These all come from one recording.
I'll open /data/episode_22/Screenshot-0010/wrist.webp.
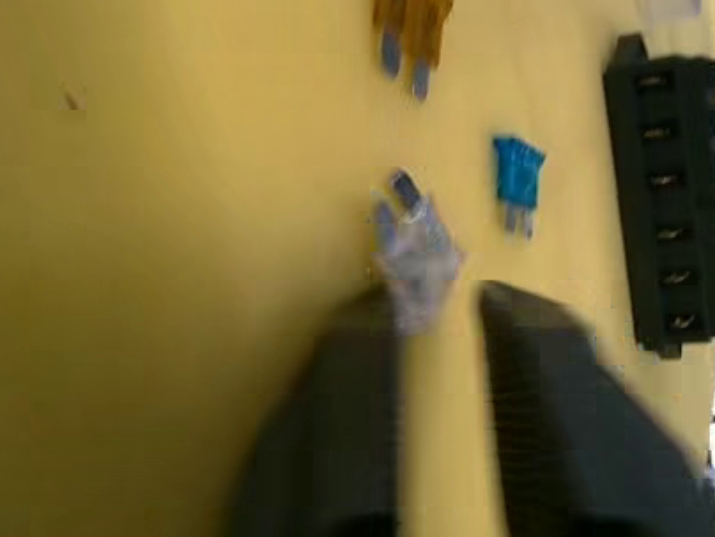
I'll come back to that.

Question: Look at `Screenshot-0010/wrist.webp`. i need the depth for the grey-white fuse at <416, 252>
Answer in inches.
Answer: Roughly 4.0 inches

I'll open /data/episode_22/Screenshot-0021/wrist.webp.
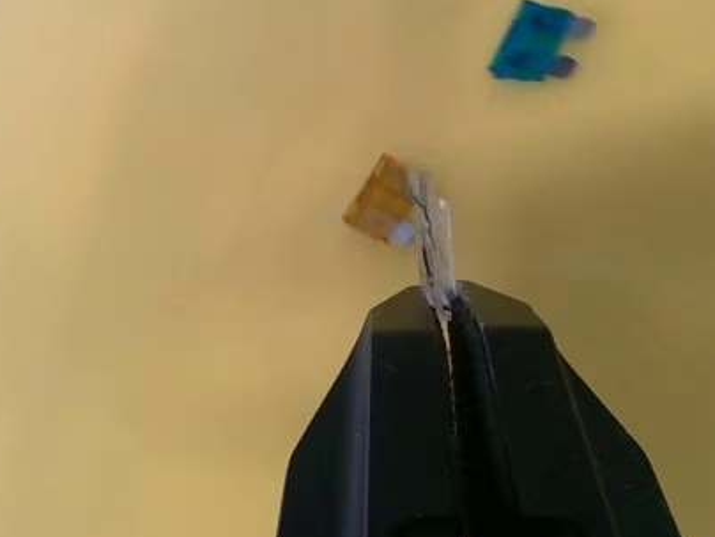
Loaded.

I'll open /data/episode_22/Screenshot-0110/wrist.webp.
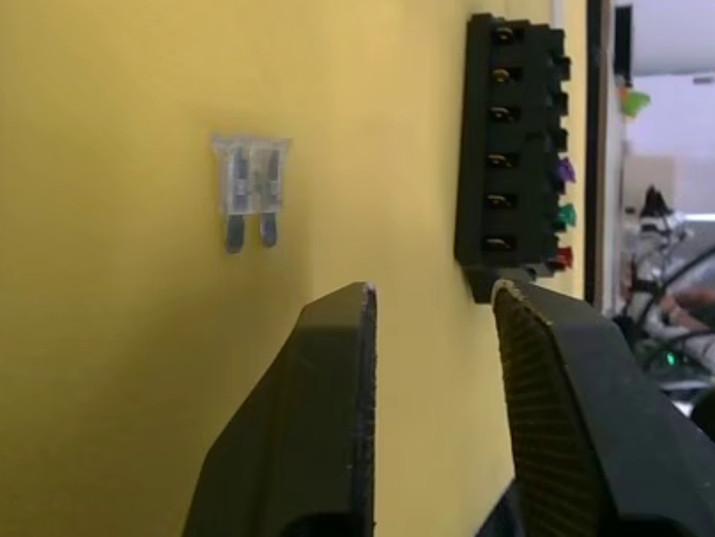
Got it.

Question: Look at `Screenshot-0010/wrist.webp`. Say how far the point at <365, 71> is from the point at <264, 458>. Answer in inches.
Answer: Roughly 2.3 inches

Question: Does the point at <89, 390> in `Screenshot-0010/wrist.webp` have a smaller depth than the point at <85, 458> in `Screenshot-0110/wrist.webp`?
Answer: Yes

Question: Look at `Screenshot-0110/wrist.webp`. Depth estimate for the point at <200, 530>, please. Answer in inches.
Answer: Roughly 2.4 inches

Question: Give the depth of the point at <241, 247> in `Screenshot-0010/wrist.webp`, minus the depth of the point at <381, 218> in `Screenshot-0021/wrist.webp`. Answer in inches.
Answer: -3.2 inches

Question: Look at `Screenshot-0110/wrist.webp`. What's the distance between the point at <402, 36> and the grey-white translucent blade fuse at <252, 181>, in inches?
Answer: Roughly 3.7 inches

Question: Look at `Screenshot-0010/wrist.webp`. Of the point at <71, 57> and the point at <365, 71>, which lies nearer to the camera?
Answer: The point at <71, 57>

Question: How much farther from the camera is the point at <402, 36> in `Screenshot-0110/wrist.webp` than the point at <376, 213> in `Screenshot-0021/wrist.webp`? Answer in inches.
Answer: 1.2 inches

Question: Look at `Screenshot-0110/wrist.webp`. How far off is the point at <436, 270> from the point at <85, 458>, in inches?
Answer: Roughly 5.9 inches

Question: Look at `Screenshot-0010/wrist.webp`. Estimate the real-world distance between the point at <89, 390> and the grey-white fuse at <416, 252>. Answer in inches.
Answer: Roughly 2.1 inches

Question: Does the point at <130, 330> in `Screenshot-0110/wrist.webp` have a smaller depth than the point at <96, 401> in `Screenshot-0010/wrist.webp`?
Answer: No

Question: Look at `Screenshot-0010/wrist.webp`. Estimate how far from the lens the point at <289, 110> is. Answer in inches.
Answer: Roughly 3.4 inches

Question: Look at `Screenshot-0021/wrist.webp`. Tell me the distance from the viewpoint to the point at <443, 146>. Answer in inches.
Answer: Roughly 6.2 inches

